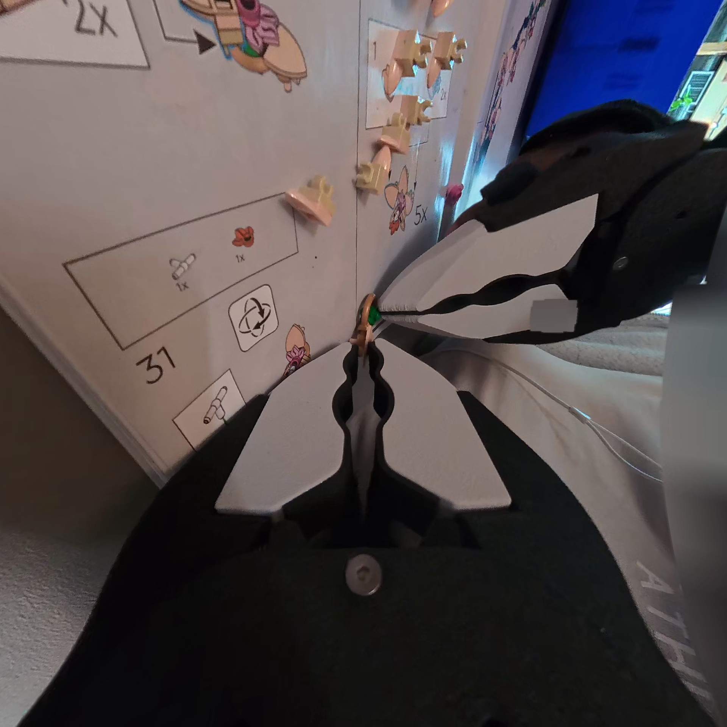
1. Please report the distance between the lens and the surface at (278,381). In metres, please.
0.110 m.
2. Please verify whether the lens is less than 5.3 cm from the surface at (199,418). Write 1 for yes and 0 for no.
0
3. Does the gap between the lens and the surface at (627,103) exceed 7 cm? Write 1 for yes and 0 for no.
1
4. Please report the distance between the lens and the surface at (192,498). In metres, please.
0.066 m.
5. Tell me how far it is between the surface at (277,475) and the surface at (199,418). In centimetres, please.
3.1 cm.
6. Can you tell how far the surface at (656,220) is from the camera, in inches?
4.6 in.
